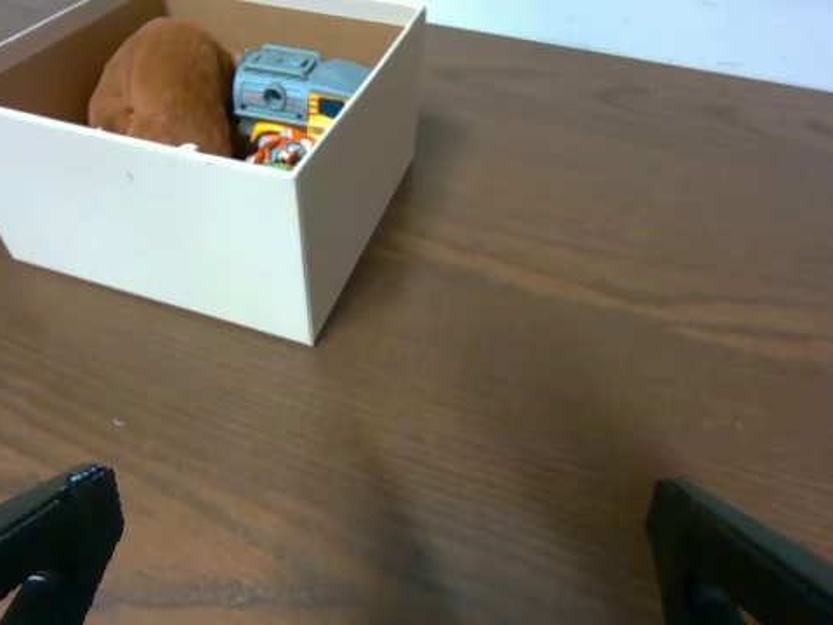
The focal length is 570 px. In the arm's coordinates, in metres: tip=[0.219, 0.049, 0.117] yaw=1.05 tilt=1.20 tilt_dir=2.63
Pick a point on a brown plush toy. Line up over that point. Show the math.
Brown plush toy: at (165, 85)
Going straight down, the gripper lands: below the image
Error right in the image ≈ -0.122 m
Error up in the image ≈ 0.263 m
Image right, in the arm's axes = (cos(yaw), sin(yaw)) = (cos(1.05), sin(1.05)) = (0.498, 0.867)
Image up, in the arm's axes = (-sin(yaw), cos(yaw)) = (-0.867, 0.498)
Move = error right × image right + error up × image up = -0.122 × (0.498, 0.867) + 0.263 × (-0.867, 0.498) = (-0.289, 0.025) m
Goal = tip + move = (0.219, 0.049) + (-0.289, 0.025) = (-0.070, 0.074) m
Distance to move = √((-0.289)² + 0.025²) = 0.290 m
Lined up to begin with (within 0.02 m)? 0.290 ≥ 0.02, so no
